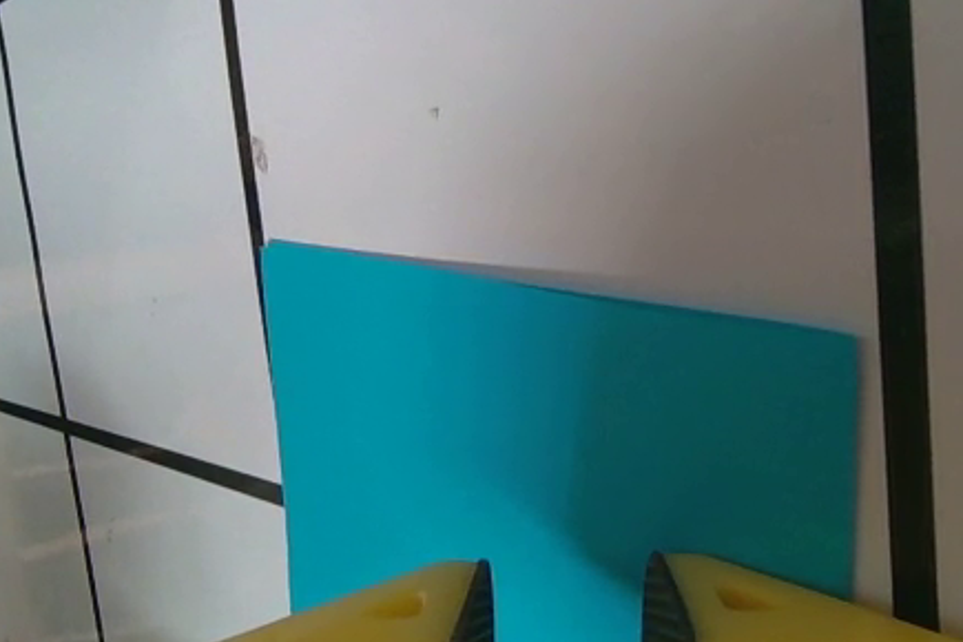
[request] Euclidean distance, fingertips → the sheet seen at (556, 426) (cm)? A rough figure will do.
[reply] ~2 cm.
